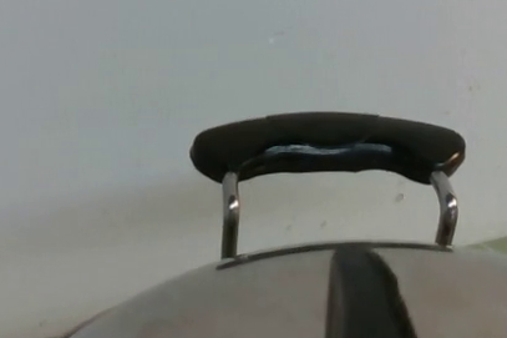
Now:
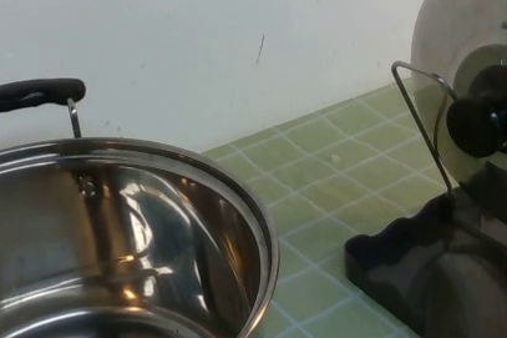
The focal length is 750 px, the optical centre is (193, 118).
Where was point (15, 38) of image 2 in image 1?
[285, 26]
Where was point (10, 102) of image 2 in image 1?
[308, 156]
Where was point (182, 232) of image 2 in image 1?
out of view
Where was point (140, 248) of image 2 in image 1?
out of view
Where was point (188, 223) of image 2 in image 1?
out of view
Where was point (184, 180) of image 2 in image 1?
out of view
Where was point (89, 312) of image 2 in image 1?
out of view
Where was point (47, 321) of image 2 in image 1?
out of view
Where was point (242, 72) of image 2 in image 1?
out of view
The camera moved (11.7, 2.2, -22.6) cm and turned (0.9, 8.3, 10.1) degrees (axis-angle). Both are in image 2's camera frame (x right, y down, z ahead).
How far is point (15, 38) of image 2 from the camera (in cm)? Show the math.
In image 1: (285, 26)
Lens distortion: small
With the camera's turn undone = (285, 26) rotated by (-0.9, -8.3, -10.1) degrees = (160, 33)
Shift in x = 160 − 15 = 145 px
Pixels from centre = 160 − 193 = -33 px
Depth = (focal length × move right − pixels from centre × move ahead) / shift = (750 × 11.7 − (-33) × (-22.6)) / 145 = (8775 − 745.8) / 145 = 8029.2 / 145 = 55.4 cm
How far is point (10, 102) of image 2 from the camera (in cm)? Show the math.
In image 1: (308, 156)
Lens distortion: small
With the camera's turn undone = (308, 156) rotated by (-0.9, -8.3, -10.1) degrees = (205, 156)
Shift in x = 205 − 10 = 195 px
Pixels from centre = 205 − 193 = 12 px
Depth = (focal length × move right − pixels from centre × move ahead) / shift = (750 × 11.7 − 12 × (-22.6)) / 195 = (8775 − (-271.2)) / 195 = 9046.2 / 195 = 46.4 cm
